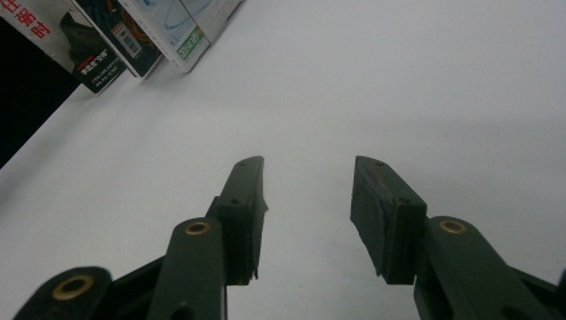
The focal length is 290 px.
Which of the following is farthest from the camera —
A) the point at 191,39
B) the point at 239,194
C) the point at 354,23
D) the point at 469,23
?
the point at 191,39

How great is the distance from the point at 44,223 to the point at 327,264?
30.9 centimetres

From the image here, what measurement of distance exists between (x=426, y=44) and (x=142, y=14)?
26.4cm

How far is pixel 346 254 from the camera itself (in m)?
0.147

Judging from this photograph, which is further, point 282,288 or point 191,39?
point 191,39

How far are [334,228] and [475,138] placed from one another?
0.290 feet

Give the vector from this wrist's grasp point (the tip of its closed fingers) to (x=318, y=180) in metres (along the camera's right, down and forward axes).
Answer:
(0.013, 0.006, 0.067)

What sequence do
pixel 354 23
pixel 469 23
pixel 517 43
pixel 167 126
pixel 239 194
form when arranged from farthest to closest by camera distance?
pixel 167 126 → pixel 354 23 → pixel 469 23 → pixel 517 43 → pixel 239 194

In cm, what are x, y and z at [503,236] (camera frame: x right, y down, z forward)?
(9.4, 3.3, 12.2)

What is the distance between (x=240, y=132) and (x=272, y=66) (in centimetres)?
7.9

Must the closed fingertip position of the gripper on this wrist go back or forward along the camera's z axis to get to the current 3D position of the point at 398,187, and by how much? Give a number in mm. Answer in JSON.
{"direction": "back", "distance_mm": 33}

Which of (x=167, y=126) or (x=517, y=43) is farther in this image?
(x=167, y=126)

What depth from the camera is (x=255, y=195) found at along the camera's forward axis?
0.274 ft

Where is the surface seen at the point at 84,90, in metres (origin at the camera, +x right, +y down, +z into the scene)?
(-0.339, -0.121, 0.494)

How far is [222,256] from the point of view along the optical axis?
0.061 meters

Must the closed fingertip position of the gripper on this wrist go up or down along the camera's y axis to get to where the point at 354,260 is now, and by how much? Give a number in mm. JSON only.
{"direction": "down", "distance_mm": 43}

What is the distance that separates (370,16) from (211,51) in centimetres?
19.1

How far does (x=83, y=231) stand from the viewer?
26.0cm

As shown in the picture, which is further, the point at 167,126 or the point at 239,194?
the point at 167,126

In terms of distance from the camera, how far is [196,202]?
21.7 centimetres

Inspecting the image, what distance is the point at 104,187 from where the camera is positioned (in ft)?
0.938

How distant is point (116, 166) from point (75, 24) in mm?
234

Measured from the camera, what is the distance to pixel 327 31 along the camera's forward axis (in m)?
0.267

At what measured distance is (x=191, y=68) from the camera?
349 millimetres

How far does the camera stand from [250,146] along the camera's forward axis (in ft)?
0.739

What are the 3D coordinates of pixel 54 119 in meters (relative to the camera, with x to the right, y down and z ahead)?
(-0.379, -0.068, 0.478)

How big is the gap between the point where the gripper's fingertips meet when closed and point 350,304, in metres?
0.068
